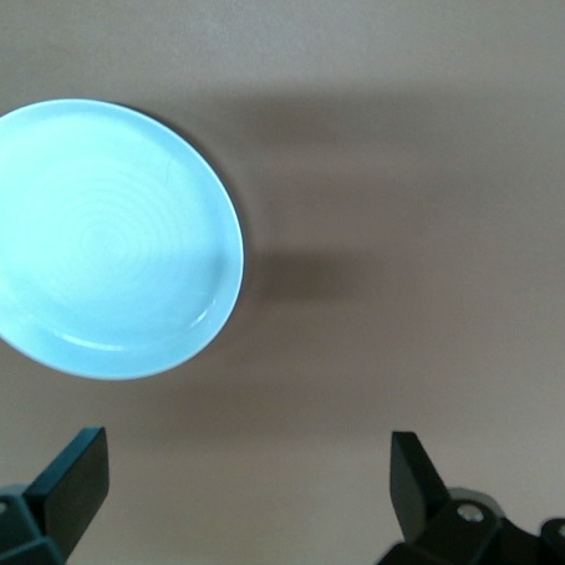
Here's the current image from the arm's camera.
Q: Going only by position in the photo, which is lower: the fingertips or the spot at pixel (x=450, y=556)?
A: the spot at pixel (x=450, y=556)
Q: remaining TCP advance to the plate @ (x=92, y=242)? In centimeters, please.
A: about 15.9 cm
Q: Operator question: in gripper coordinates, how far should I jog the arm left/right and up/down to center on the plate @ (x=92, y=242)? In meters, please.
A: left: 0.114 m, up: 0.059 m
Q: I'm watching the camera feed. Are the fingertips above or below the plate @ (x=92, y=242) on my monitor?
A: below
